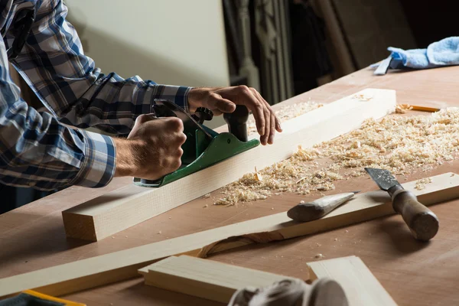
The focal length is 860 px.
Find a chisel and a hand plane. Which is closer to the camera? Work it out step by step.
Chisel: at (407, 205), depth ≈ 123.4 cm
Hand plane: at (203, 139), depth ≈ 146.9 cm
Compare the depths: 123.4 < 146.9
Closer to the camera: chisel
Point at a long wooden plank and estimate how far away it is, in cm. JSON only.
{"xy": [225, 171], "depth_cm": 149.2}
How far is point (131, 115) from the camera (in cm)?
162.2
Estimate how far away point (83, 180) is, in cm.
130.8
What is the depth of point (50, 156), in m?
1.25
